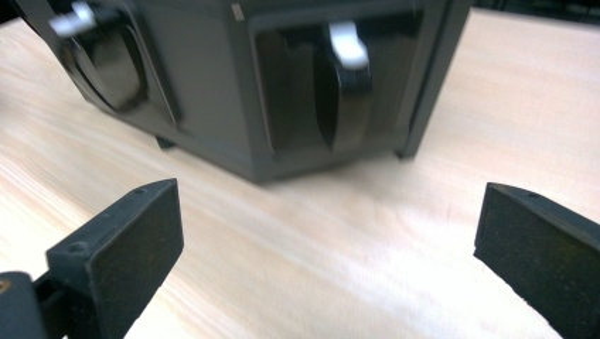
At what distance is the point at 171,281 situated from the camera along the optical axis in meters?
0.19

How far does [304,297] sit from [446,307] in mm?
80

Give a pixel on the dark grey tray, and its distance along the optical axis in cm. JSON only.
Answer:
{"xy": [212, 91], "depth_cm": 19.2}

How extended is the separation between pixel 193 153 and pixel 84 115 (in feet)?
0.47

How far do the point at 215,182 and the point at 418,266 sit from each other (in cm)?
15.5

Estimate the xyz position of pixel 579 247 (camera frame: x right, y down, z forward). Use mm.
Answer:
(59, 17, 65)

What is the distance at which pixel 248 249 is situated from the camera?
200 mm

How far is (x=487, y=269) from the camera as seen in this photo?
0.19m

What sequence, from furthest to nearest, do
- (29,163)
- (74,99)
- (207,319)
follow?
(74,99), (29,163), (207,319)

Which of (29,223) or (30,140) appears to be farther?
(30,140)

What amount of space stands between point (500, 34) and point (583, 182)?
0.24m

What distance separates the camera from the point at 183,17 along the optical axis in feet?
0.55

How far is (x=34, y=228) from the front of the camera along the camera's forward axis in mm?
219

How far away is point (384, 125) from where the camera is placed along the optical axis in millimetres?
217

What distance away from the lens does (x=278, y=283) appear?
184 mm

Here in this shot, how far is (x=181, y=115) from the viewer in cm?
22.9

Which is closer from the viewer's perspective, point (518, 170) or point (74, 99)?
point (518, 170)

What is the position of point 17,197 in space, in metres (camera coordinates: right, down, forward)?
(-0.220, 0.022, 0.238)
